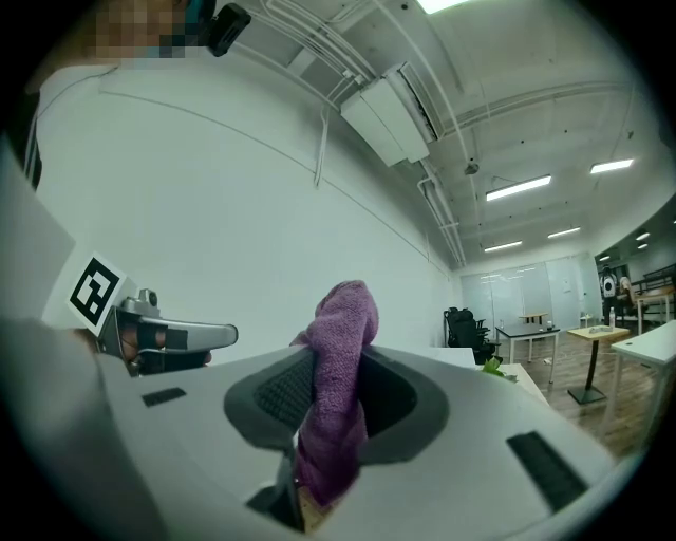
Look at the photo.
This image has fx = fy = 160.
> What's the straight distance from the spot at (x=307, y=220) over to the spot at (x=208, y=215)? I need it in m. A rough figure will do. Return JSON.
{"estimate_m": 0.5}
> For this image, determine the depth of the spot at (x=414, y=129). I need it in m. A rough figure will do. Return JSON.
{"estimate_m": 1.2}
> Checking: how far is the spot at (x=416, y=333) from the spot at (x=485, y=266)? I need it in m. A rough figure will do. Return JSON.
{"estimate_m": 4.8}
